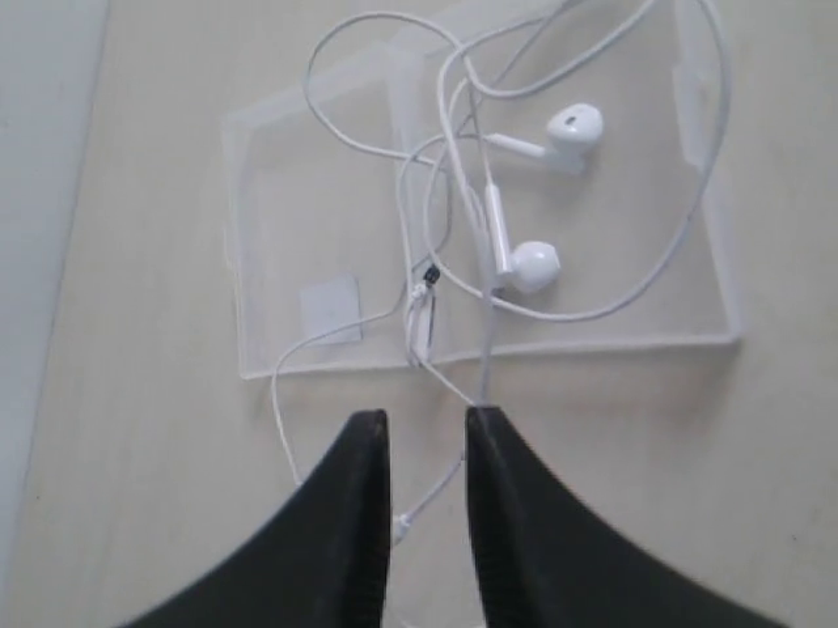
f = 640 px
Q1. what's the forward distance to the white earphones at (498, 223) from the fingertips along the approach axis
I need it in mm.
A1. Approx. 108 mm.

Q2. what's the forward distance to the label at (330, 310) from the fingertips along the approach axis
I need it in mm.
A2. Approx. 138 mm.

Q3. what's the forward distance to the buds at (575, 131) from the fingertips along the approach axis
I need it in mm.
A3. Approx. 104 mm.

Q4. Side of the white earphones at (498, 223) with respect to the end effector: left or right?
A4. Right.

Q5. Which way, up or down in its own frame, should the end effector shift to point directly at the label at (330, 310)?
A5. The gripper should go down.

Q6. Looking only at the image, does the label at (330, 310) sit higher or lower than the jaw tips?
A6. In the image, the label at (330, 310) appears higher than the jaw tips.

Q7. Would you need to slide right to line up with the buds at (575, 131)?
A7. yep

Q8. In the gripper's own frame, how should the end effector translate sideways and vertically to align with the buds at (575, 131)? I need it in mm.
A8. Move the gripper 48 mm to the right and 46 mm up.

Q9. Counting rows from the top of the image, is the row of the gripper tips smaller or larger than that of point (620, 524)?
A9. The row number is smaller for the gripper tips.

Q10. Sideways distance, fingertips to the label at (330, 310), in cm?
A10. It comes to 3.6 cm to the left.

